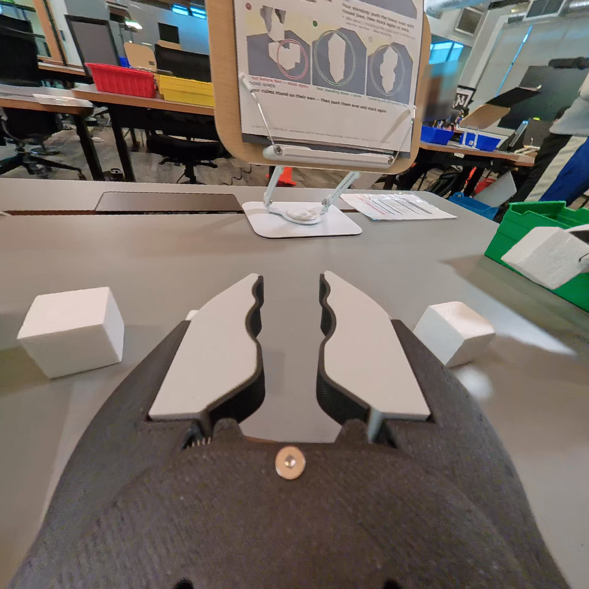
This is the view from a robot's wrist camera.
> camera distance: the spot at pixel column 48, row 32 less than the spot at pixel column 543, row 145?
no
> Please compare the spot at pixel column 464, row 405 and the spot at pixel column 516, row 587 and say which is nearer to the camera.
the spot at pixel column 516, row 587
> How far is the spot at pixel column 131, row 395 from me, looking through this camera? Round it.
about 0.07 metres
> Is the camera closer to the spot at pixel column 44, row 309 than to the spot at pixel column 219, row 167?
yes
